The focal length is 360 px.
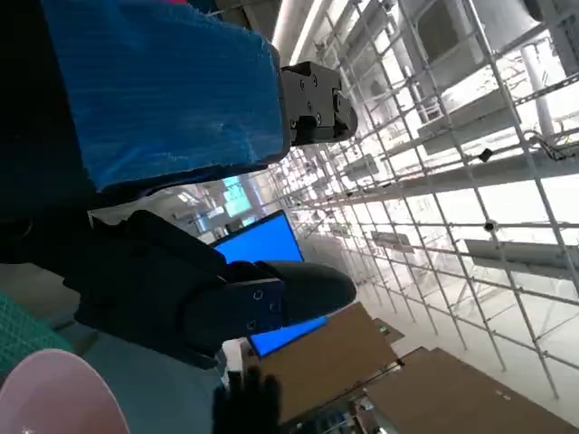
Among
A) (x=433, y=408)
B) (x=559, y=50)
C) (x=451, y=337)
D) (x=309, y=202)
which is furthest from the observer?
(x=309, y=202)

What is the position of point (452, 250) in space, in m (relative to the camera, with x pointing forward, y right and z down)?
(3.965, 1.846, 0.356)

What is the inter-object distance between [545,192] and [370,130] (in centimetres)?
225.4

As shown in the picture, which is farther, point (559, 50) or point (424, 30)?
point (424, 30)

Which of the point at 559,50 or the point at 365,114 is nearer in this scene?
the point at 559,50

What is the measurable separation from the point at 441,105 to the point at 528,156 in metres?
0.930

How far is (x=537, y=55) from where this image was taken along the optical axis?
2346 mm

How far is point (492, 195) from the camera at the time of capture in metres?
3.153

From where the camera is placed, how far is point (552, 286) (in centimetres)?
294.0

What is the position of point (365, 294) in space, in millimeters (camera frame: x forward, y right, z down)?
(5954, 1287, 1261)

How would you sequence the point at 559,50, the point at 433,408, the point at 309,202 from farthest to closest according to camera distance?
1. the point at 309,202
2. the point at 433,408
3. the point at 559,50

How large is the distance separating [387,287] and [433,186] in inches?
86.86

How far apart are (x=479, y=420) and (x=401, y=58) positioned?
3.280 m

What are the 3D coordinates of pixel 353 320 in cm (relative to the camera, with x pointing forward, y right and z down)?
(357.1, 65.4, 102.1)

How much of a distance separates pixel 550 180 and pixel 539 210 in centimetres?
29.6

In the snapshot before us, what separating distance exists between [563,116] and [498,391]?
7.465ft

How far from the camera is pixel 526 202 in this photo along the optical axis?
2845 mm

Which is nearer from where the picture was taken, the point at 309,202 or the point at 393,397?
the point at 393,397

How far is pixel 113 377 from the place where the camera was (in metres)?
0.999

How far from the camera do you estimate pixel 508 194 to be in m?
2.981

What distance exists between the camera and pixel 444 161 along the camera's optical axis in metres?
3.526

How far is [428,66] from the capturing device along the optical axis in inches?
124.33

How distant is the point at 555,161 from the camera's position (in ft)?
7.872
